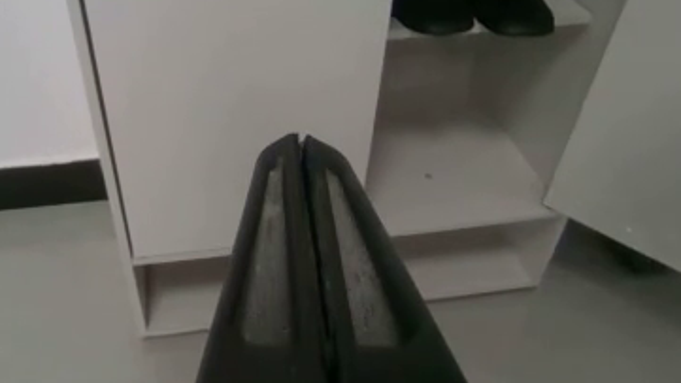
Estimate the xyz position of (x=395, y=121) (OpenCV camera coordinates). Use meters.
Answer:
(0.082, -0.111, 0.995)

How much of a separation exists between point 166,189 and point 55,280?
1.051 ft

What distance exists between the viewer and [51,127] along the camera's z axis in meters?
0.893

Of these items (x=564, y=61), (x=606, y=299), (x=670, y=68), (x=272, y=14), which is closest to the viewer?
(x=272, y=14)

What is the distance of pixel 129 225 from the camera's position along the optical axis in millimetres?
710

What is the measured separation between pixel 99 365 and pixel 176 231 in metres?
0.229

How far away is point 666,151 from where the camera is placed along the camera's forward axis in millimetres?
755

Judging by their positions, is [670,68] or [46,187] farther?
[46,187]

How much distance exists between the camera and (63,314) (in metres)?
0.836

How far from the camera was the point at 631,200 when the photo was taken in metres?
0.807

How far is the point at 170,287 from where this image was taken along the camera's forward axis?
2.863 feet

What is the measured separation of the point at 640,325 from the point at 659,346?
0.119 ft

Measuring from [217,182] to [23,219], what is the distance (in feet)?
1.441

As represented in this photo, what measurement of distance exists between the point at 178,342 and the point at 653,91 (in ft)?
2.181

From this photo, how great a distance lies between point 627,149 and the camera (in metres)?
0.783

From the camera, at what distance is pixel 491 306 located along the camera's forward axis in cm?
95.6

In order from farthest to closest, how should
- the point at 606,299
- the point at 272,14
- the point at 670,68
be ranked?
the point at 606,299 → the point at 670,68 → the point at 272,14

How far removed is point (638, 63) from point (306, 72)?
0.376m

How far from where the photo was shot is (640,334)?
96.7 centimetres

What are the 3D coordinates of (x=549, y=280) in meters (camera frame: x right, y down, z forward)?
(0.320, 0.138, 1.012)

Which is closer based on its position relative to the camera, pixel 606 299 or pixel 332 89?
pixel 332 89

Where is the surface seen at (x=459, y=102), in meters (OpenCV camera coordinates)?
(0.190, -0.146, 1.044)

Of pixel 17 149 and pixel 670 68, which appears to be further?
pixel 17 149
